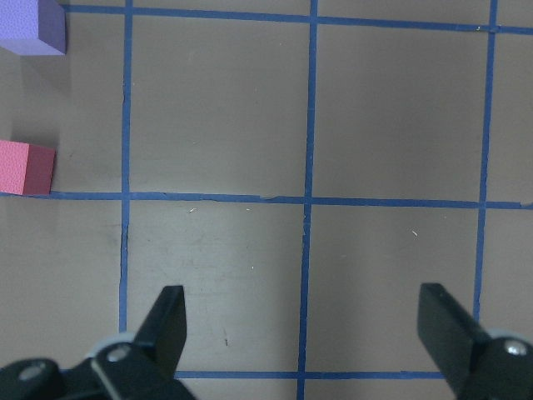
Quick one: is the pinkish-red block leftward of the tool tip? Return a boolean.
true

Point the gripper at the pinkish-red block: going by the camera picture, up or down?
Move up in the image.

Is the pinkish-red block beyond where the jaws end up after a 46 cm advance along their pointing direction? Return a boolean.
false

